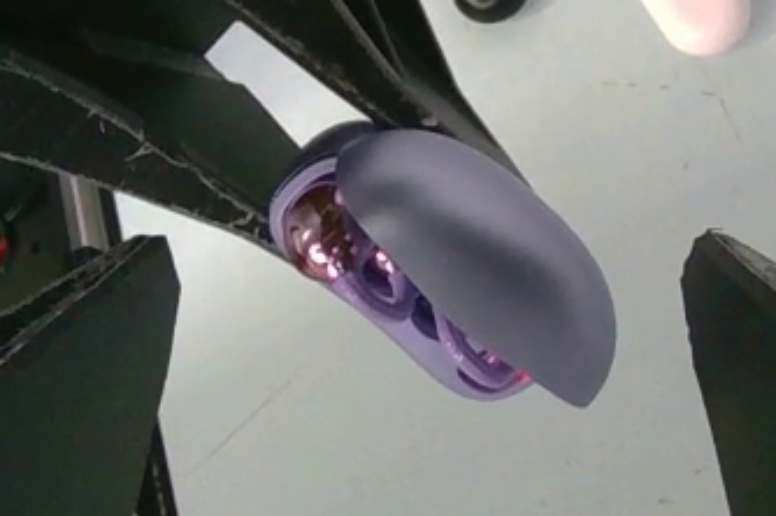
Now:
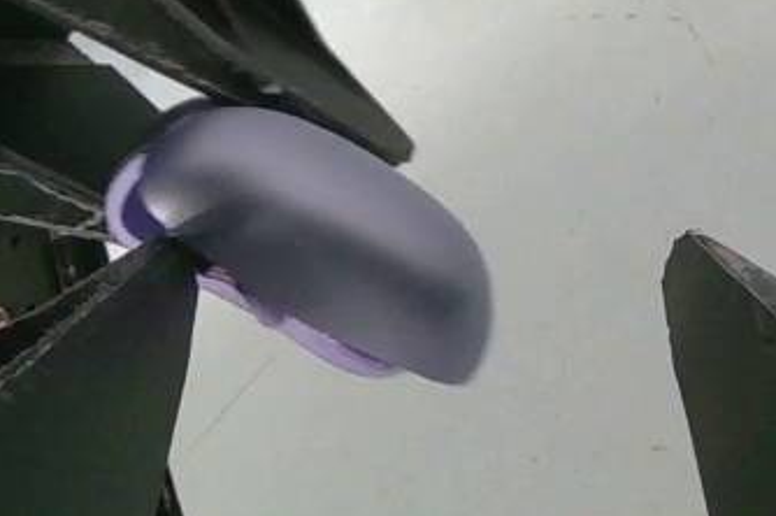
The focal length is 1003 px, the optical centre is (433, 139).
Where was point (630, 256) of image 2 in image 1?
[650, 316]
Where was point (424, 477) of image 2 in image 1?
[430, 513]
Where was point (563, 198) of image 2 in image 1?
hidden
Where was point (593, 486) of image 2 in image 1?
out of view
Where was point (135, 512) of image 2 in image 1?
on the gripper
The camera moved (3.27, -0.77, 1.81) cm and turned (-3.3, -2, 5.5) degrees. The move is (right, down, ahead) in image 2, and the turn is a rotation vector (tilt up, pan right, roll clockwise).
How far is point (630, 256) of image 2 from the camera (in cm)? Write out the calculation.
In image 1: (650, 316)
Lens distortion: small
Corrected for the turn = (650, 316) rotated by (3.3, 2, -5.5) degrees = (698, 235)
Disparity in x = 698 - 630 = 68 px
Pixels from centre = 698 - 433 = 265 px
Depth = (focal length * move right - pixels from centre * move ahead) / disparity = (1003 * 3.27 - 265 * 1.81) / 68 = (3279.81 - 479.65) / 68 = 2800.16 / 68 = 41.2 cm
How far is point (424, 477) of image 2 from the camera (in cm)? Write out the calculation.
In image 1: (430, 513)
Lens distortion: small
Corrected for the turn = (430, 513) rotated by (3.3, 2, -5.5) degrees = (497, 446)
Disparity in x = 497 - 424 = 73 px
Pixels from centre = 497 - 433 = 64 px
Depth = (focal length * move right - pixels from centre * move ahead) / disparity = (1003 * 3.27 - 64 * 1.81) / 73 = (3279.81 - 115.84) / 73 = 3163.97 / 73 = 43.3 cm
